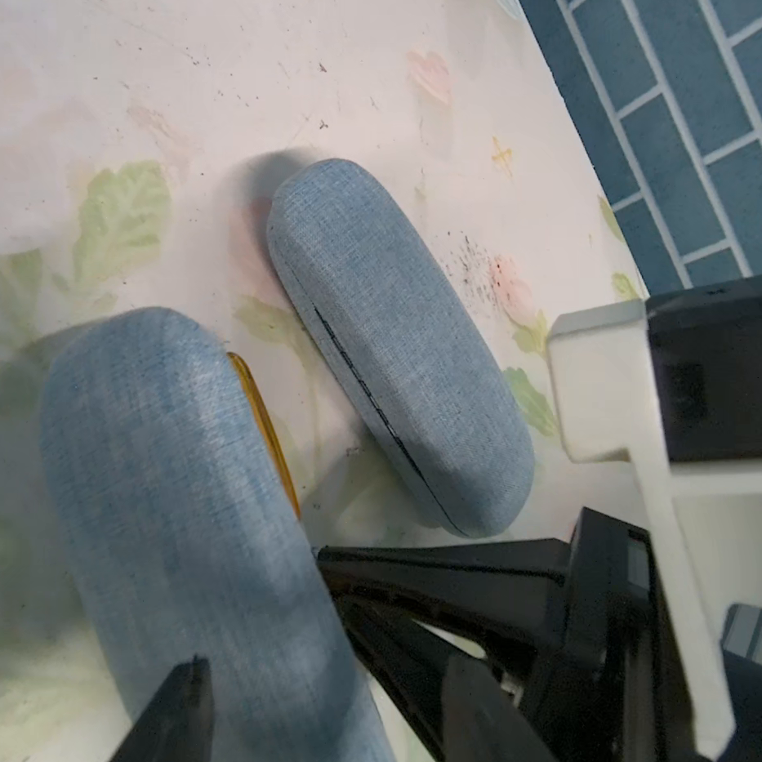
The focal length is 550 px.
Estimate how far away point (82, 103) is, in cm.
19.4
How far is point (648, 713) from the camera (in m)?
0.12
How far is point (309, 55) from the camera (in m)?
0.27
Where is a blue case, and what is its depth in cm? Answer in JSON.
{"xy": [373, 297], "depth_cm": 20.2}
